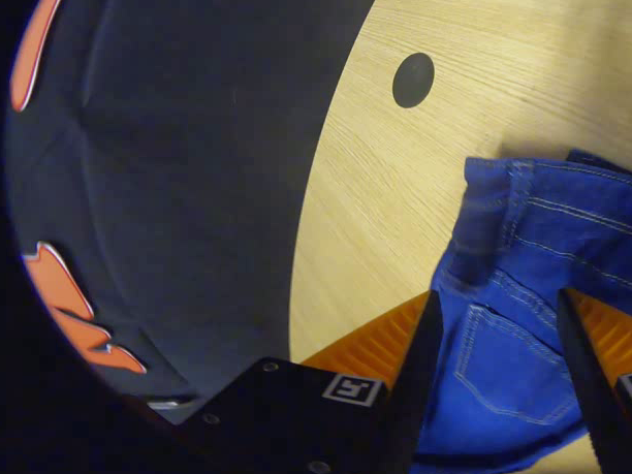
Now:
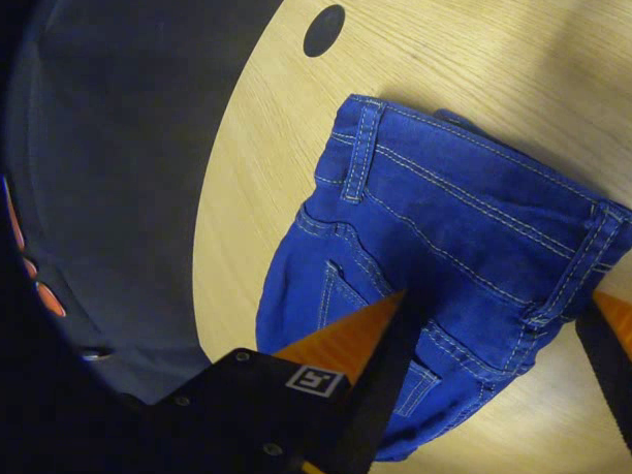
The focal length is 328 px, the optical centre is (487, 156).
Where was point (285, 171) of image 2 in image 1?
[400, 220]
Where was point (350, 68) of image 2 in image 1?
[457, 116]
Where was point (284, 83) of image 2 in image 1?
[380, 135]
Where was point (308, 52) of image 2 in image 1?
[401, 103]
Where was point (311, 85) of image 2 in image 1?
[414, 135]
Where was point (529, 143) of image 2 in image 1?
out of view
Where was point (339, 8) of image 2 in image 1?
[423, 57]
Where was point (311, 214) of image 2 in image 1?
[452, 260]
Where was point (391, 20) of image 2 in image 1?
[489, 65]
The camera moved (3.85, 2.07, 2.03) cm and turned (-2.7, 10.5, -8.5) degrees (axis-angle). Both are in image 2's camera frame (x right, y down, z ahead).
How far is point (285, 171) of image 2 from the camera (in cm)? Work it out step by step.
Match in image 1: (400, 220)
Lens distortion: too large to triangulate
Depth ≈ 23.9 cm
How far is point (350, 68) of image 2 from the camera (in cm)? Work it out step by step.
Match in image 1: (457, 116)
Lens distortion: too large to triangulate
Depth ≈ 21.7 cm
